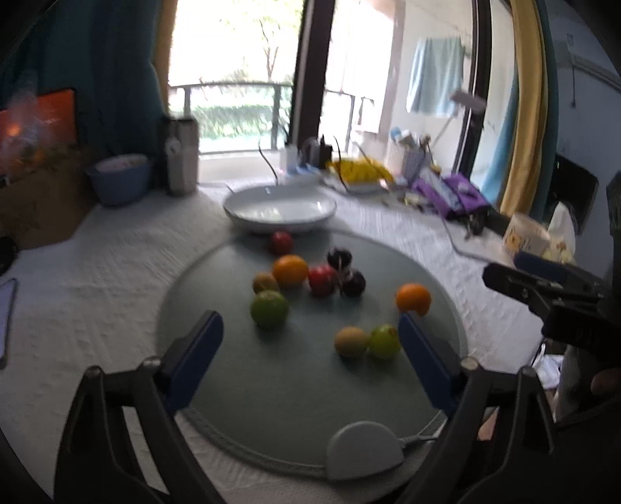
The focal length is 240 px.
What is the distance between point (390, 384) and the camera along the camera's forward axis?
0.516 feet

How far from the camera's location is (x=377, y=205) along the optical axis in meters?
0.466

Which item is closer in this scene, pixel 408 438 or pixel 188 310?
pixel 408 438

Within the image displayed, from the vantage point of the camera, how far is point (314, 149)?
0.534 m

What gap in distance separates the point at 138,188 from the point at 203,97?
5.396 feet

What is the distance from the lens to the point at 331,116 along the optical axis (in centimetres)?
201.5

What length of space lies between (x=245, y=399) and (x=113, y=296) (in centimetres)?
18.3

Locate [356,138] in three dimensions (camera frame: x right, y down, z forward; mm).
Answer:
(463, -1078, 2074)

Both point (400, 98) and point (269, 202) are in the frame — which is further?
point (400, 98)

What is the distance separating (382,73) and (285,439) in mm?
2550

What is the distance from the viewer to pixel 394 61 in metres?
1.626

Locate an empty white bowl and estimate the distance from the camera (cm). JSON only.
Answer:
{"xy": [280, 209], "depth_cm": 39.0}

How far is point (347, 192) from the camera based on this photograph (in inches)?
19.29

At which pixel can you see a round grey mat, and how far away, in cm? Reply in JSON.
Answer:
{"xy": [271, 387], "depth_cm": 15.0}

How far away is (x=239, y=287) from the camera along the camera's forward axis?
234 mm

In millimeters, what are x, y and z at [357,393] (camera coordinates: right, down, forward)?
(36, 106, 151)

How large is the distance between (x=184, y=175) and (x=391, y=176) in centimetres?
45.4

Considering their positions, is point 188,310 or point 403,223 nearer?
point 188,310

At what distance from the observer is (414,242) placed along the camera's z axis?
351mm
